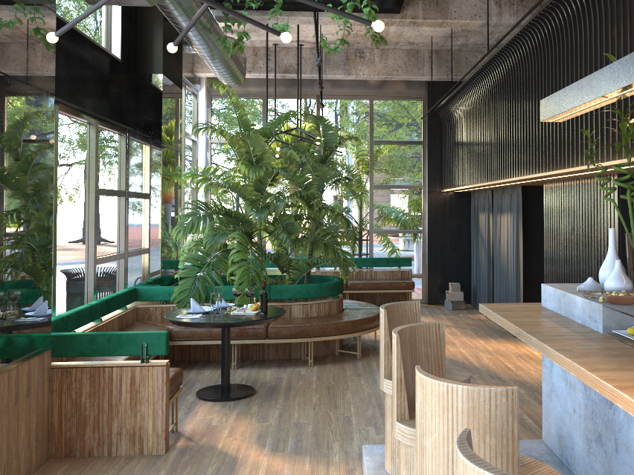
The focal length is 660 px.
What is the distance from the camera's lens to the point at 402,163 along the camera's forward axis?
11946 millimetres

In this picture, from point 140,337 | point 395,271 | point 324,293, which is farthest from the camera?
point 395,271

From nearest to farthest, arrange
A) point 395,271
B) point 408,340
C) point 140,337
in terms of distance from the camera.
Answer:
point 408,340 < point 140,337 < point 395,271

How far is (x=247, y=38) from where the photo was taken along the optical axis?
6945 millimetres

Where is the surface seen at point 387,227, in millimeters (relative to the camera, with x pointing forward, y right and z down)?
(12000, 1285, -176)

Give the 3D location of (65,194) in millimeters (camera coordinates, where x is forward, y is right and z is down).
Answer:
(6197, -2241, -398)

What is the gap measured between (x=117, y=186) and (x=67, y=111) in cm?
170

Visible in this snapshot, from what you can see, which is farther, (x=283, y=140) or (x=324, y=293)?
(x=283, y=140)

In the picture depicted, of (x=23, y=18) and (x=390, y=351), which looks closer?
(x=390, y=351)

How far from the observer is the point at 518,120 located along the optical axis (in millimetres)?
6949

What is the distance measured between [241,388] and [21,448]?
2282 millimetres

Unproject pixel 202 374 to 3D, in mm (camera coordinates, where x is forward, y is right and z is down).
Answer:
(7139, -1172, 1410)

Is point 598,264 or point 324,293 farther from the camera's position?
point 324,293

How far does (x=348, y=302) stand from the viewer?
8.91 metres

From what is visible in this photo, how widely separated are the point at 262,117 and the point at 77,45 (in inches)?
238

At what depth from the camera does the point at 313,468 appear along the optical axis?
4500 millimetres

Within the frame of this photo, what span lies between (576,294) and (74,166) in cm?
467

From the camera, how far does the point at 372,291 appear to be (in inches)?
448

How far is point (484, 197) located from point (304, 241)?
12.6ft

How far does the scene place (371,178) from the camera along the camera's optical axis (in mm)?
11910

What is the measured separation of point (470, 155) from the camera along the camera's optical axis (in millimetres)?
9370

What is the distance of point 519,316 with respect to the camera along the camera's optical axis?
4.00 meters

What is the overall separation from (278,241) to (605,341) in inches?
243
